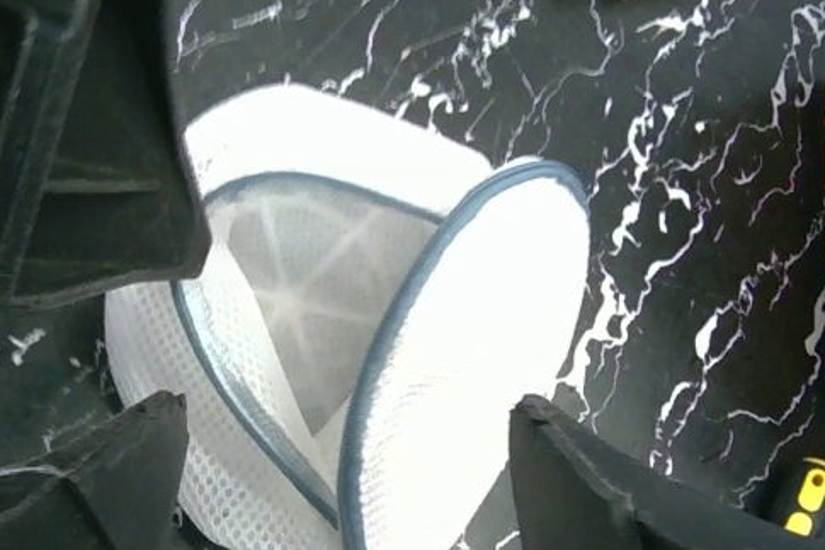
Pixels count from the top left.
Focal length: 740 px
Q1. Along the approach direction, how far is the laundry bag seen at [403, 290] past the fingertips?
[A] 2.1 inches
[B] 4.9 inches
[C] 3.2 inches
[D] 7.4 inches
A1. A

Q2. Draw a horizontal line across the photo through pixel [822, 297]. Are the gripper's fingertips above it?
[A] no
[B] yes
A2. A

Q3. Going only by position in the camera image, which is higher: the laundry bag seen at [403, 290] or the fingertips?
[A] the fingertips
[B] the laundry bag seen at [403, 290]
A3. B

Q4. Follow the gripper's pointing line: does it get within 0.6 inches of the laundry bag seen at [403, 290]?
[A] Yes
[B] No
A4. B

